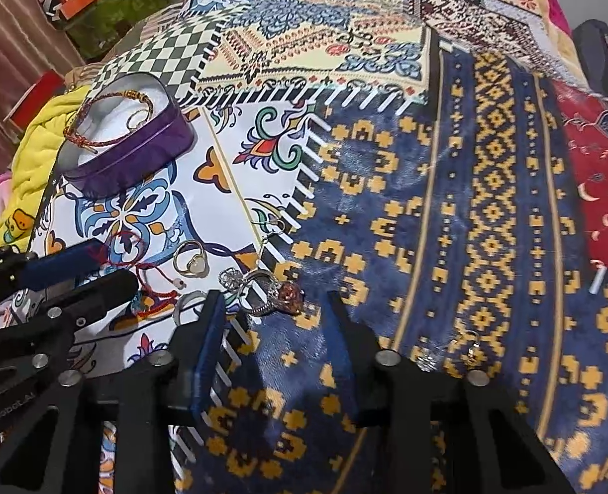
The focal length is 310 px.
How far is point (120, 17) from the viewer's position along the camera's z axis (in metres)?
0.967

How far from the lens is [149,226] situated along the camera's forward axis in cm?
15.8

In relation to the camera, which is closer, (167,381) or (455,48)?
(167,381)

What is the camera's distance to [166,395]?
0.066m

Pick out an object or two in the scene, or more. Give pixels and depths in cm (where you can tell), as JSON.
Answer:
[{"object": "clear-stone ring", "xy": [235, 278]}, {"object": "gold ring", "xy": [191, 262]}, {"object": "purple heart-shaped tin", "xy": [139, 159], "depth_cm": 16.6}, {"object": "orange stone", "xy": [287, 294], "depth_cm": 13.4}]

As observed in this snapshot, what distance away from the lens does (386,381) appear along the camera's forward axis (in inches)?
2.90

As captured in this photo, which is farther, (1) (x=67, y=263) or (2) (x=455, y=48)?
(2) (x=455, y=48)

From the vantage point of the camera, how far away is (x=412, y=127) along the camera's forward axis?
14.8 cm

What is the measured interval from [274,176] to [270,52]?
9.6 cm

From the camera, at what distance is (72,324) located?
0.103m

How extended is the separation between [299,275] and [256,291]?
0.020 metres

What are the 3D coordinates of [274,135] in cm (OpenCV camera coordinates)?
(-1.7, -6.6, 17.4)

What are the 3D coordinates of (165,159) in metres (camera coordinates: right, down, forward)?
(-0.088, -0.056, 0.178)

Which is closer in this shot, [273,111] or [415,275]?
[415,275]

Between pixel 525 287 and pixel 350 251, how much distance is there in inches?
3.34

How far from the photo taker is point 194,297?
0.455 ft

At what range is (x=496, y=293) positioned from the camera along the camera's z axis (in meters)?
0.116

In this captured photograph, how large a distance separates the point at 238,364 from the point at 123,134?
163 millimetres
